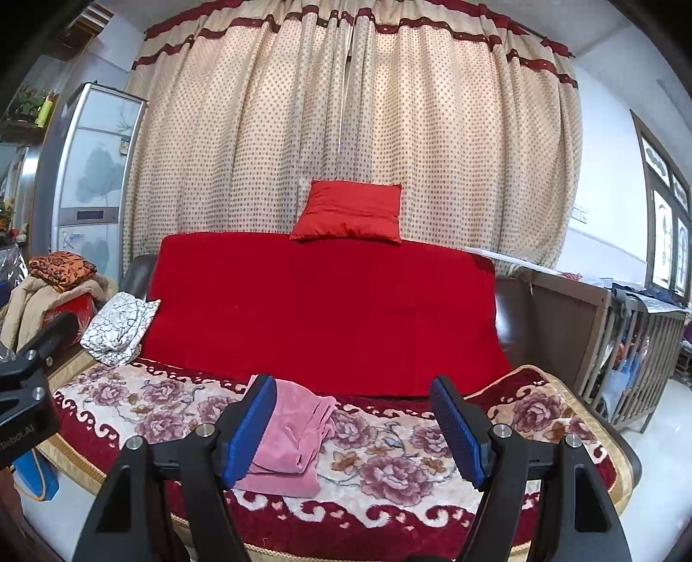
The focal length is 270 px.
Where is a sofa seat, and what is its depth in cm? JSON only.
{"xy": [389, 458], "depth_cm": 47.4}
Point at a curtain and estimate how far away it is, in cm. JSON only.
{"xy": [346, 143], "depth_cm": 106.5}
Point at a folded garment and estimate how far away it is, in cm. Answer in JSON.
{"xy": [290, 441], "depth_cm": 39.6}
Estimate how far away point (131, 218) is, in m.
1.049
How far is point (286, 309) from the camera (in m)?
0.857
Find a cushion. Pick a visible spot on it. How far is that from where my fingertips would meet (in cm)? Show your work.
Where the fingertips would meet: pixel (353, 378), depth ≈ 12.9 cm
Cushion: pixel (348, 212), depth ≈ 97.9 cm
Ahead = object depth - fingertip depth = 97.9 - 12.9 = 85.0 cm
Right of the fingertips ≈ -0.9 cm
Down from the fingertips ≈ -39.1 cm
Distance = sqrt(ahead^2 + right^2 + down^2) = sqrt(85.0^2 + (-0.9)^2 + (-39.1)^2) = 93.6 cm
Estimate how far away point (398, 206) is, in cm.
105.8
